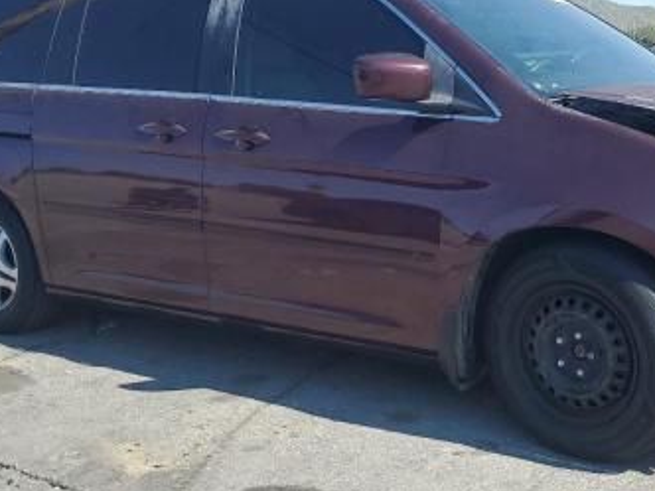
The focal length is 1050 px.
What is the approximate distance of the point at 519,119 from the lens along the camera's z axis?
3.80 metres

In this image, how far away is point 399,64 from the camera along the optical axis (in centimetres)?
382

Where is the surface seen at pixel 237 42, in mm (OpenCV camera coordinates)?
(-389, -891, 4700)

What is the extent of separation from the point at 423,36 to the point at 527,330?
1.22 m

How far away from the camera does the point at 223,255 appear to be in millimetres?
4691

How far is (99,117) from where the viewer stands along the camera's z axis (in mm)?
5154

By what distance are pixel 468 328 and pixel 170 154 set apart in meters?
1.65

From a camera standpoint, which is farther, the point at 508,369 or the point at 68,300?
the point at 68,300

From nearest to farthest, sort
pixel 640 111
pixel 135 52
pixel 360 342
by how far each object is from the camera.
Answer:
pixel 640 111 → pixel 360 342 → pixel 135 52

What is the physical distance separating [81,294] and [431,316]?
2.18 metres

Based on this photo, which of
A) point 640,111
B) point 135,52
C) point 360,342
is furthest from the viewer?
point 135,52

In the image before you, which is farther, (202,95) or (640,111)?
(202,95)

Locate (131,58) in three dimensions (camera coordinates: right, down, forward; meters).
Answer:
(-0.92, -0.89, 5.12)

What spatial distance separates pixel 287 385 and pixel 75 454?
3.47 ft

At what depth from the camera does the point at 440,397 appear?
182 inches

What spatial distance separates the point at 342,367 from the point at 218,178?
1.13 meters

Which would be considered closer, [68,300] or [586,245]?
[586,245]

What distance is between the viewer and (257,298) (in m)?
4.63

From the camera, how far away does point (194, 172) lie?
4.73 meters

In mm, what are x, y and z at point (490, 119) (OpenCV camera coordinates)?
(603, -468, 3864)

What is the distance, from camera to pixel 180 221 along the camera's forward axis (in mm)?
4834

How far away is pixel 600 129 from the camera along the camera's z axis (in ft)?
11.9

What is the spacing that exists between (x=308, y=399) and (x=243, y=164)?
3.53 ft
